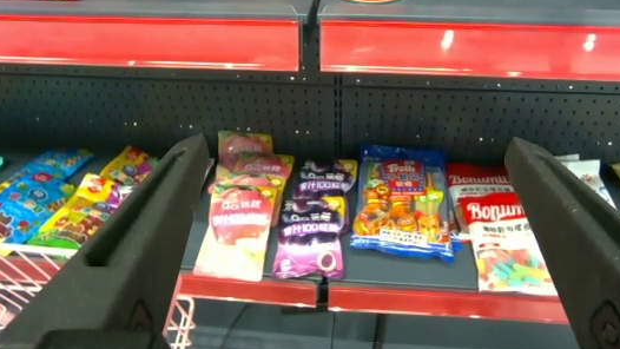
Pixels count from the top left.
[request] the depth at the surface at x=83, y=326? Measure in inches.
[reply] 2.7 inches.
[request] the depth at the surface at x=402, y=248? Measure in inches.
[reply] 23.1 inches.
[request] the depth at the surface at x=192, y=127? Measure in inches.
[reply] 30.5 inches.
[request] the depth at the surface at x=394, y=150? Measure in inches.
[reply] 28.7 inches.
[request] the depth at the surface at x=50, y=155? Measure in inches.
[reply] 31.8 inches.
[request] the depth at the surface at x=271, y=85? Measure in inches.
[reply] 26.9 inches.
